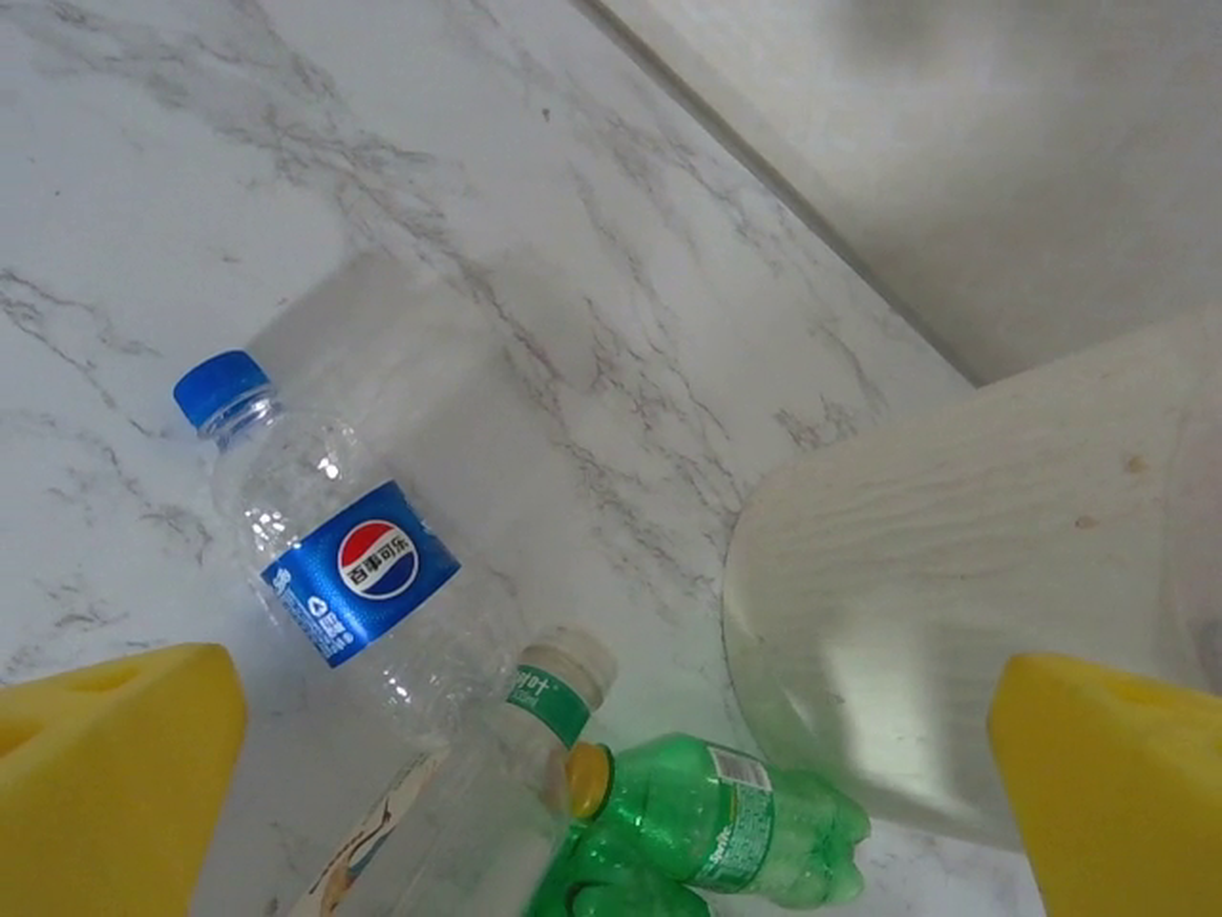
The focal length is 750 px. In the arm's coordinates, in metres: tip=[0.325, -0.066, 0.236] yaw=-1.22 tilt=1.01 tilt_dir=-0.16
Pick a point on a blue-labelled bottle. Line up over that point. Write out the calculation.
Blue-labelled bottle: at (409, 625)
Going straight down, the gripper lands at: (227, 688)
Gap right in the image: about 0.042 m
Gap up in the image: about 0.021 m
Image right, in the arm's axes = (cos(yaw), sin(yaw)) = (cos(-1.22), sin(-1.22)) = (0.344, -0.939)
Image up, in the arm's axes = (-sin(yaw), cos(yaw)) = (0.939, 0.344)
Move = gap right * image right + gap up * image up = 0.042 * (0.344, -0.939) + 0.021 * (0.939, 0.344) = (0.034, -0.032) m
Goal = tip + move = (0.325, -0.066) + (0.034, -0.032) = (0.359, -0.098) m
Distance to move = sqrt(0.034^2 + (-0.032)^2) = 0.047 m
Lined up already (within 0.02 m)? 0.047 >= 0.02, so no
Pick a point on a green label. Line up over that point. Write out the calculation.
Green label: at (541, 692)
Going straight down, the gripper lands at: (227, 688)
Gap right in the image: about 0.108 m
Gap up in the image: about 0.001 m
Image right, in the arm's axes = (cos(yaw), sin(yaw)) = (cos(-1.22), sin(-1.22)) = (0.344, -0.939)
Image up, in the arm's axes = (-sin(yaw), cos(yaw)) = (0.939, 0.344)
Move = gap right * image right + gap up * image up = 0.108 * (0.344, -0.939) + 0.001 * (0.939, 0.344) = (0.038, -0.101) m
Goal = tip + move = (0.325, -0.066) + (0.038, -0.101) = (0.363, -0.167) m
Distance to move = sqrt(0.038^2 + (-0.101)^2) = 0.108 m
Lined up already (within 0.02 m)? 0.108 >= 0.02, so no
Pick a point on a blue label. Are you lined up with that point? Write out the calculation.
Blue label: at (367, 568)
Going straight down, the gripper lands at: (227, 688)
Gap right in the image: about 0.026 m
Gap up in the image: about 0.038 m
Image right, in the arm's axes = (cos(yaw), sin(yaw)) = (cos(-1.22), sin(-1.22)) = (0.344, -0.939)
Image up, in the arm's axes = (-sin(yaw), cos(yaw)) = (0.939, 0.344)
Move = gap right * image right + gap up * image up = 0.026 * (0.344, -0.939) + 0.038 * (0.939, 0.344) = (0.045, -0.011) m
Goal = tip + move = (0.325, -0.066) + (0.045, -0.011) = (0.370, -0.077) m
Distance to move = sqrt(0.045^2 + (-0.011)^2) = 0.046 m
Lined up (within 0.02 m)? 0.046 >= 0.02, so no
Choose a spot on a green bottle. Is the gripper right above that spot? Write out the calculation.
Green bottle: at (722, 822)
Going straight down, the gripper lands at: (227, 688)
Gap right in the image: about 0.187 m
Gap up in the image: about -0.050 m
Image right, in the arm's axes = (cos(yaw), sin(yaw)) = (cos(-1.22), sin(-1.22)) = (0.344, -0.939)
Image up, in the arm's axes = (-sin(yaw), cos(yaw)) = (0.939, 0.344)
Move = gap right * image right + gap up * image up = 0.187 * (0.344, -0.939) + (-0.050) * (0.939, 0.344) = (0.017, -0.193) m
Goal = tip + move = (0.325, -0.066) + (0.017, -0.193) = (0.342, -0.259) m
Distance to move = sqrt(0.017^2 + (-0.193)^2) = 0.194 m
Lined up (within 0.02 m)? 0.194 >= 0.02, so no
